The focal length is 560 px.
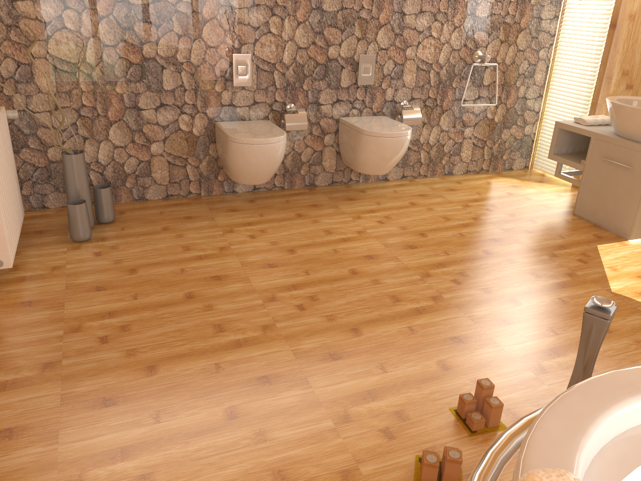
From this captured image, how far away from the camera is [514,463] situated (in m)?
1.71

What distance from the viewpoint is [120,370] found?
2037 mm

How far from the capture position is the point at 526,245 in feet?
10.7

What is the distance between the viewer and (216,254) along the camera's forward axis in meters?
2.97

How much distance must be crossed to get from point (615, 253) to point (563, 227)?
0.42 metres

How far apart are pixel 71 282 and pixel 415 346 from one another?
5.32ft

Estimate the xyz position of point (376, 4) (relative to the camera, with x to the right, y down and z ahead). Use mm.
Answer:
(374, -1573, 3706)

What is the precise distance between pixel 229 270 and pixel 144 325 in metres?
0.60

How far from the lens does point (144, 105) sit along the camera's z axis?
341 cm

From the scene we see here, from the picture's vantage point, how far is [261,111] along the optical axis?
3700 mm

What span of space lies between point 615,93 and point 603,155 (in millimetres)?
736

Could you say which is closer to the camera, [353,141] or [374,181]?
[353,141]

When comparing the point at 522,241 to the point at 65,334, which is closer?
the point at 65,334

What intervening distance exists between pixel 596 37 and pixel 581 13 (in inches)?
9.1

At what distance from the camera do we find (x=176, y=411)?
1851 millimetres

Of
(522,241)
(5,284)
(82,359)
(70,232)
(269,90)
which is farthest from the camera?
(269,90)

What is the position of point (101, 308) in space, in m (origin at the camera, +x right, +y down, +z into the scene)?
(-0.96, 0.30, 2.42)

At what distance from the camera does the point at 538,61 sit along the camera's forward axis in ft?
14.3

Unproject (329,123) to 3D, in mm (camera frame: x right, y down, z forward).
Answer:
(64, -827, 3913)

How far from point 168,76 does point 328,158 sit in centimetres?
124

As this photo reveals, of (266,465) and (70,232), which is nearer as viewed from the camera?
(266,465)

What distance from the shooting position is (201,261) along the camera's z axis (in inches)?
114

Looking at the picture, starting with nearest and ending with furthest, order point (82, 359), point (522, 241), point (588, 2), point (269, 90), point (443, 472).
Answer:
1. point (443, 472)
2. point (82, 359)
3. point (522, 241)
4. point (269, 90)
5. point (588, 2)
